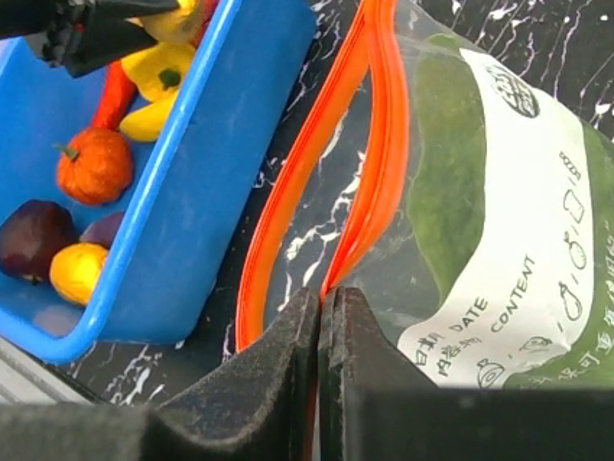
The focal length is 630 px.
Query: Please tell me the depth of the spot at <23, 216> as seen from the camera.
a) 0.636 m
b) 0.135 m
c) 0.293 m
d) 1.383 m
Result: a) 0.636 m
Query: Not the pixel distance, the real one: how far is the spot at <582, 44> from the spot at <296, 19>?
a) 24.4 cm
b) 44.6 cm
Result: a) 24.4 cm
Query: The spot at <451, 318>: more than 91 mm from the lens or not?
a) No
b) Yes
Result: b) Yes
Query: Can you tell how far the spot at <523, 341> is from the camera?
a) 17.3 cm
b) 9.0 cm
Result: a) 17.3 cm
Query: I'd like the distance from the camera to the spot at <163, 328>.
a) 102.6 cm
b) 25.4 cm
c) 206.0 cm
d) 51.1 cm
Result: d) 51.1 cm
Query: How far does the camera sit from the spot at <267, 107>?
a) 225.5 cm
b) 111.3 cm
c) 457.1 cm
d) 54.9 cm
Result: d) 54.9 cm
